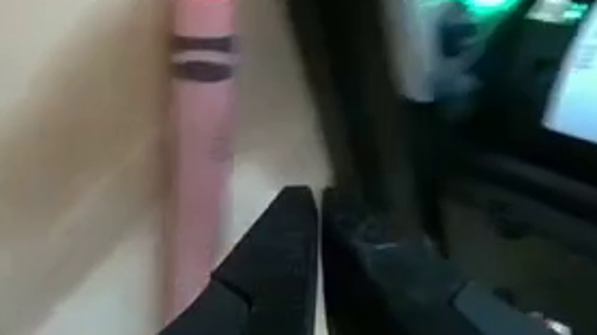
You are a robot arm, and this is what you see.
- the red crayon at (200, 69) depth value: 9.4 centimeters
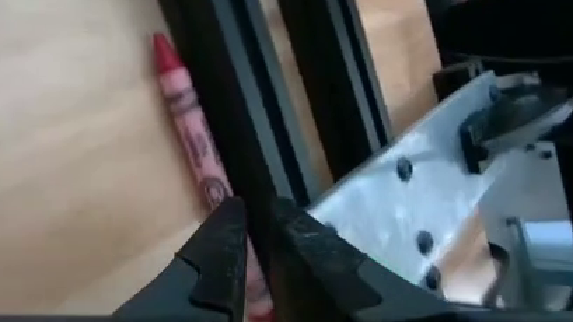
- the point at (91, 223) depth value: 10.8 centimeters
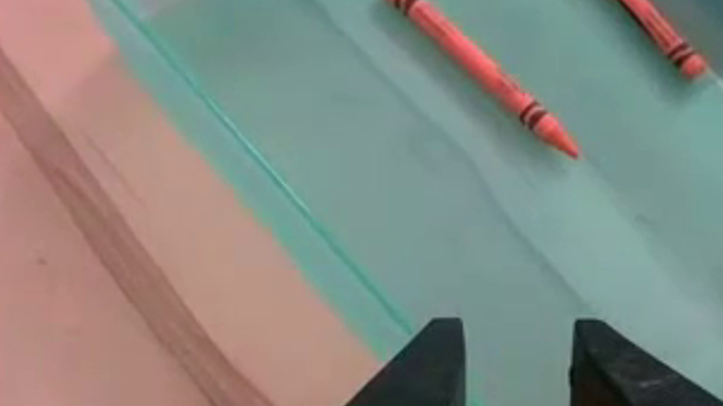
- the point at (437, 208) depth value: 25.3 centimeters
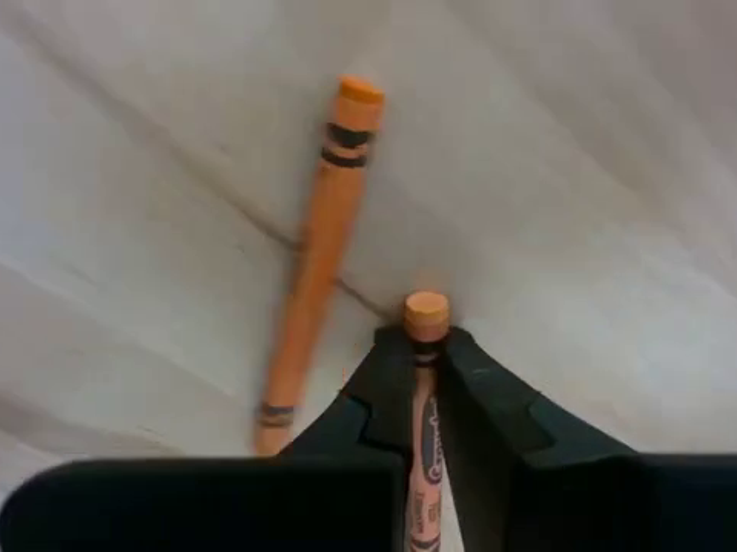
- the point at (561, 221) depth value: 9.4 centimeters
